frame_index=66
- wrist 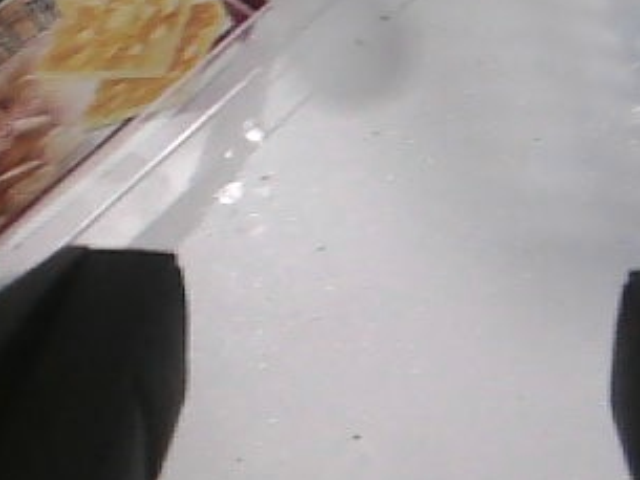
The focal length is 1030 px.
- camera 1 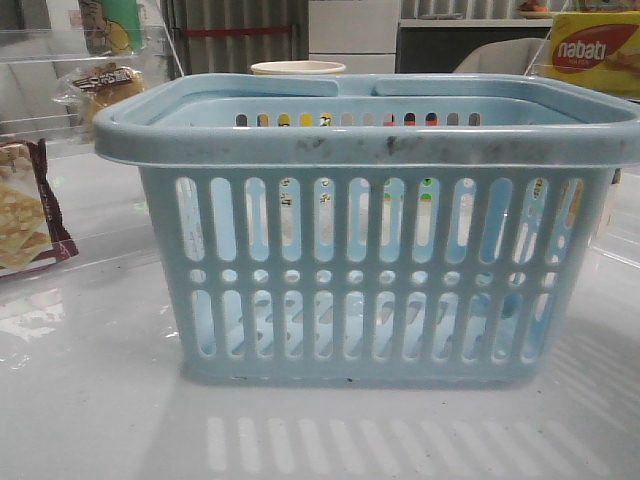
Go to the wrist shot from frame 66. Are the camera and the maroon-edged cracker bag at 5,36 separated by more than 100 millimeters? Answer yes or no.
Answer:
yes
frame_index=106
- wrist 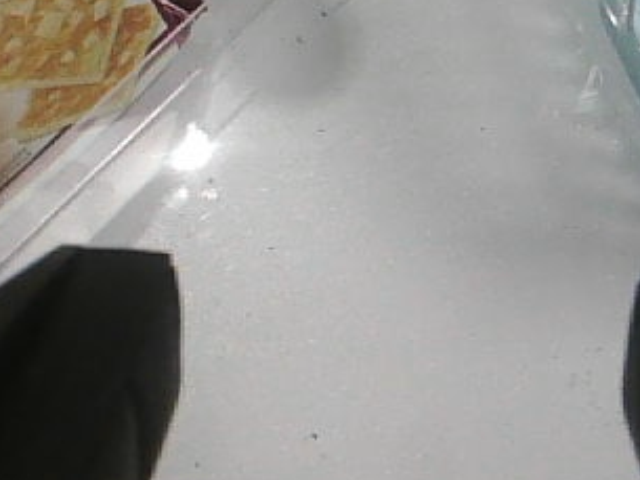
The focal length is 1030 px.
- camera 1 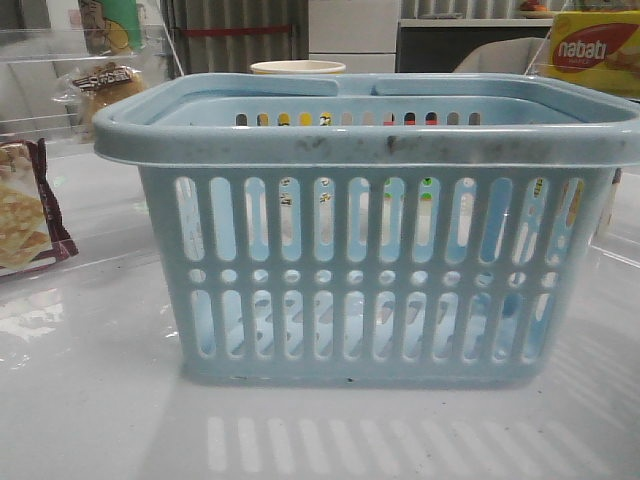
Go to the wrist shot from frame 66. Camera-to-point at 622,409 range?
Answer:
112 millimeters
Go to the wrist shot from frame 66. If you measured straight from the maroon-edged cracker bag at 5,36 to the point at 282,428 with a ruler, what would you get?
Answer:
153 millimeters
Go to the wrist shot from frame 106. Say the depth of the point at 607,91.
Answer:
387 millimeters
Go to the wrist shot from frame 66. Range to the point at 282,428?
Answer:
350 millimeters
